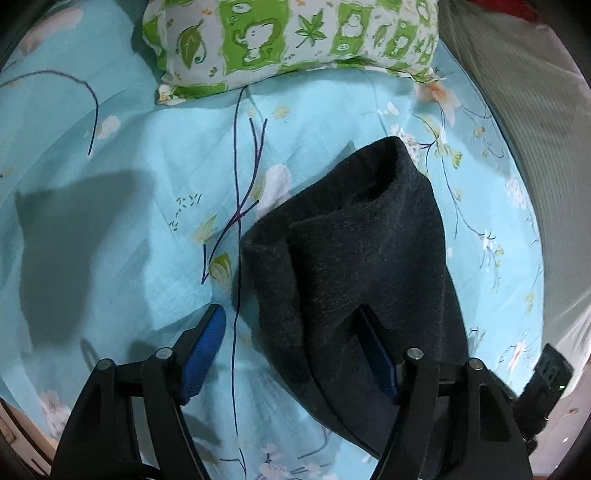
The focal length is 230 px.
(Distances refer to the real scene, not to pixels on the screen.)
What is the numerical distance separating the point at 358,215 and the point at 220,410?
5.51 inches

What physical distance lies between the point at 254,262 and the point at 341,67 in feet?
0.578

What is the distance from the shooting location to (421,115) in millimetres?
191

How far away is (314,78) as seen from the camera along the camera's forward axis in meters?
0.141

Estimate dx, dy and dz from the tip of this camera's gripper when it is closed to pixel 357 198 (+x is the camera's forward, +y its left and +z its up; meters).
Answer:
(0.002, -0.040, 0.063)

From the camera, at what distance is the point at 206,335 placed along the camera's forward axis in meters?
0.090

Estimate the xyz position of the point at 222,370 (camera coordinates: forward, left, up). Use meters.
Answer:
(0.113, 0.041, -0.072)

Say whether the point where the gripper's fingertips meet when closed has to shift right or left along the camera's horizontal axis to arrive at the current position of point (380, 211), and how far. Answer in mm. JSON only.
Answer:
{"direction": "right", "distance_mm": 46}

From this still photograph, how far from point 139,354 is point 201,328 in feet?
0.180

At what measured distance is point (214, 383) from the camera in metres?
0.111

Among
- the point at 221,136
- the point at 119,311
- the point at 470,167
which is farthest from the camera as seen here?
the point at 470,167

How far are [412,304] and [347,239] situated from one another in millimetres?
83

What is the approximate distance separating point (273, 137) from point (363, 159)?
60 mm

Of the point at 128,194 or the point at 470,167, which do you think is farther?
the point at 470,167

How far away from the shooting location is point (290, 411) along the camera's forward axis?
0.402ft

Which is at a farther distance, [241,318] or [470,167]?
[470,167]

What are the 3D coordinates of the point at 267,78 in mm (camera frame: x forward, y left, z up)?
(126, 17, 117)

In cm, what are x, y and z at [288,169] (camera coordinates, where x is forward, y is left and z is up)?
(13.6, 0.2, 4.7)

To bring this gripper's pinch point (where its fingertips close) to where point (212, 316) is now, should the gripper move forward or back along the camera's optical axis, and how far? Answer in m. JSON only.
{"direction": "back", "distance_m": 0.031}

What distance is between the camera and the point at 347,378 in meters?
0.119

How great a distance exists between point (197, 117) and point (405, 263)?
16.9 cm

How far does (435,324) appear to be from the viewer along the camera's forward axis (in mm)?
146

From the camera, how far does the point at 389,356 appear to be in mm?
76

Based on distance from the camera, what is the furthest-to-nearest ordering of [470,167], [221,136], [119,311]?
[470,167], [221,136], [119,311]

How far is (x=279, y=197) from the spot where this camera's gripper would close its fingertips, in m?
0.064

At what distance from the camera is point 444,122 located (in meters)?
0.205
